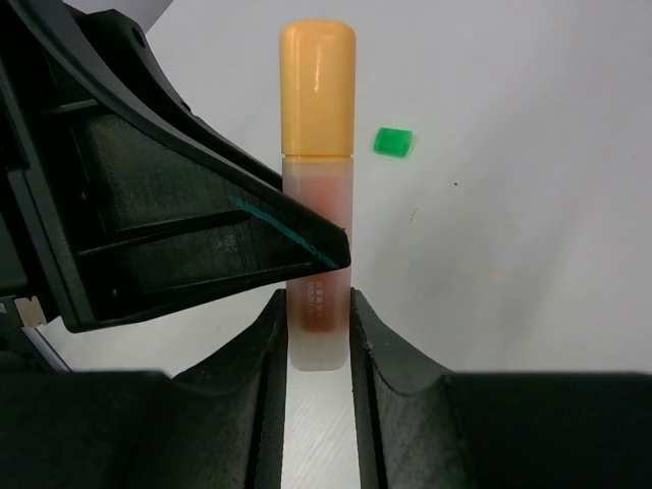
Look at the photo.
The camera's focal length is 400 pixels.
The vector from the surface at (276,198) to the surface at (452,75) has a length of 34.4 cm.
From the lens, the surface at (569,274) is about 29.1 cm away.
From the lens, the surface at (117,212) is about 11.9 cm away.
